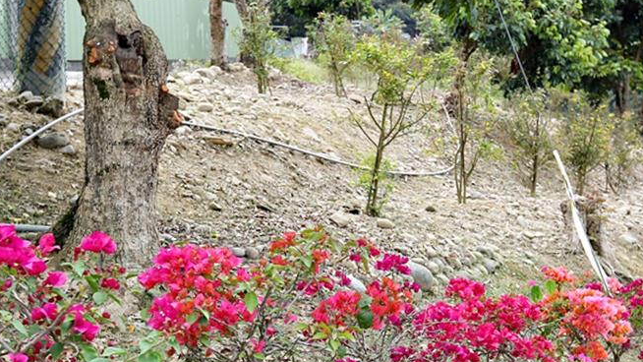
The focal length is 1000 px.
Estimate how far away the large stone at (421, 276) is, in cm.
694.1
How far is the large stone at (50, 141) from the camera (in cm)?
767.2
